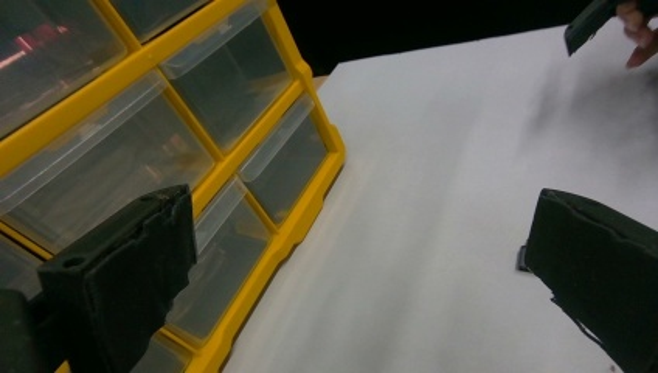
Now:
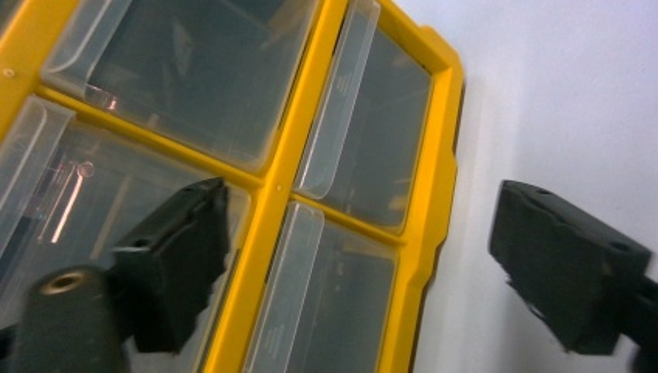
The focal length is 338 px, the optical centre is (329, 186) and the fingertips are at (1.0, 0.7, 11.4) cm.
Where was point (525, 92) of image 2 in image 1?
[368, 180]
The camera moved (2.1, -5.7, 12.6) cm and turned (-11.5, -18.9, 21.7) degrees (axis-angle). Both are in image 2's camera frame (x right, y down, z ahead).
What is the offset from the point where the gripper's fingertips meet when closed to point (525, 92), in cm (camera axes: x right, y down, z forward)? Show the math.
In image 1: (368, 180)
Lens distortion: small
Without the rotation = (368, 180) rotated by (11.5, 18.9, -21.7) degrees = (471, 69)
Disparity in x = 471 - 525 = -54 px
Pixels from centre = 471 - 329 = 142 px
Depth = (focal length * move right - pixels from centre * move ahead) / disparity = (338 * 2.1 - 142 * 12.6) / (-54) = (709.8 - 1789.2) / (-54) = -1079.4 / (-54) = 20.0 cm
Right of the camera = (x - centre x) * depth / focal length = (525 - 329) * 20.0 / 338 = 11.6 cm
Down from the camera = (y - centre y) * depth / focal length = (92 - 186) * 20.0 / 338 = -5.6 cm
From the fingertips = (right, down, depth) - fingertips = (11.6, -5.6, 20.0) - (1.0, 0.7, 11.4) = (10.6, -6.3, 8.6) cm
Would the fingertips close on that exact spot? no
